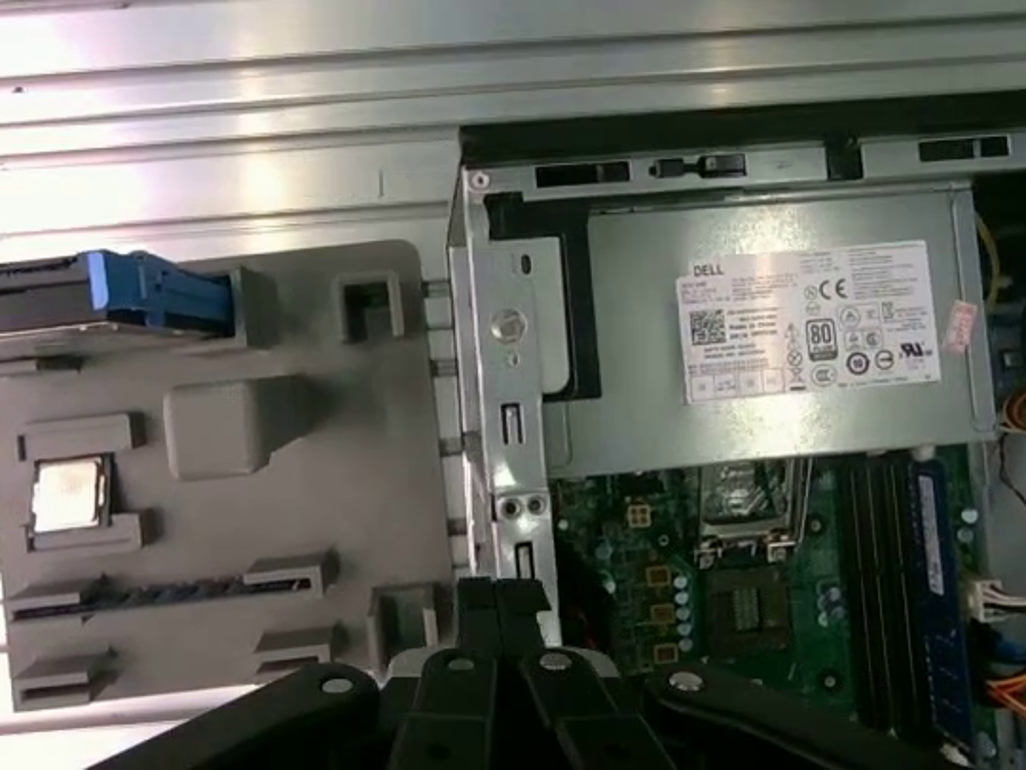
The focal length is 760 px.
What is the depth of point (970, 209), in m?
0.224
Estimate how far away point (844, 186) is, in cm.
22.0
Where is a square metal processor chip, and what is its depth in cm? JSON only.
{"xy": [69, 486], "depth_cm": 35.6}
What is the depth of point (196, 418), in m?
0.230
